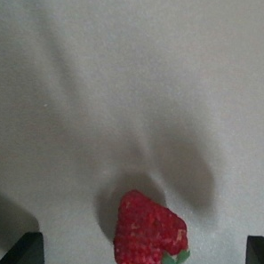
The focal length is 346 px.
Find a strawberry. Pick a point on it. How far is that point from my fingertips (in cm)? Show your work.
Where the fingertips would meet: at (145, 255), depth ≈ 16.4 cm
Strawberry: at (150, 237), depth ≈ 13.3 cm
Ahead = object depth - fingertip depth = 13.3 - 16.4 = -3.1 cm
Right of the fingertips ≈ 0.4 cm
Down from the fingertips ≈ -1.9 cm
Total distance = sqrt(ahead^2 + right^2 + down^2) = sqrt((-3.1)^2 + 0.4^2 + (-1.9)^2) = 3.7 cm
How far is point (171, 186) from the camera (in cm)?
15.9
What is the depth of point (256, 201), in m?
0.173
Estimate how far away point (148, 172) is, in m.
0.154
